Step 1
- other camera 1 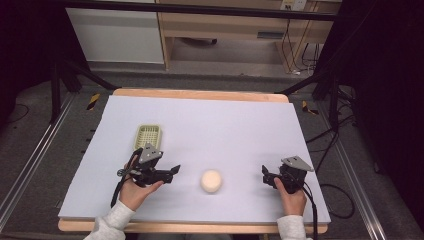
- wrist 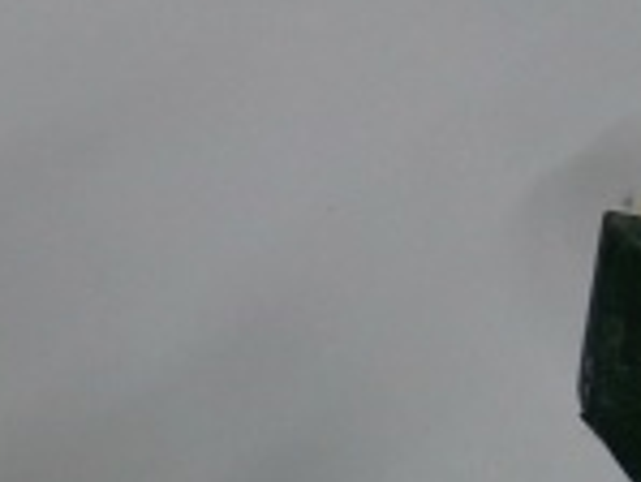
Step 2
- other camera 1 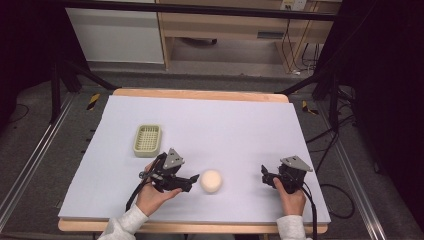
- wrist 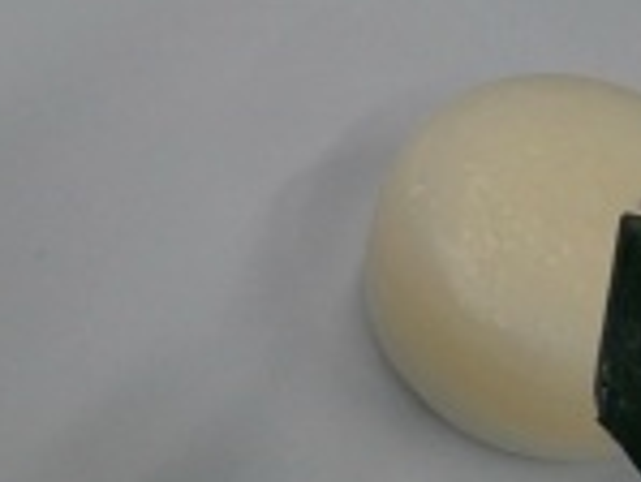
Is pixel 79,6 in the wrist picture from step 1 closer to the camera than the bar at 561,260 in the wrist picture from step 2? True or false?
false
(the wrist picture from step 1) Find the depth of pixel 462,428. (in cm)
18.7 centimetres
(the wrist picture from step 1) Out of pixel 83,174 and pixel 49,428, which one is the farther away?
pixel 83,174
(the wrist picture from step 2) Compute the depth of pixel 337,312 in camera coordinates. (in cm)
18.1 centimetres
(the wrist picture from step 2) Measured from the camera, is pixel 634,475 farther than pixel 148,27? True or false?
false
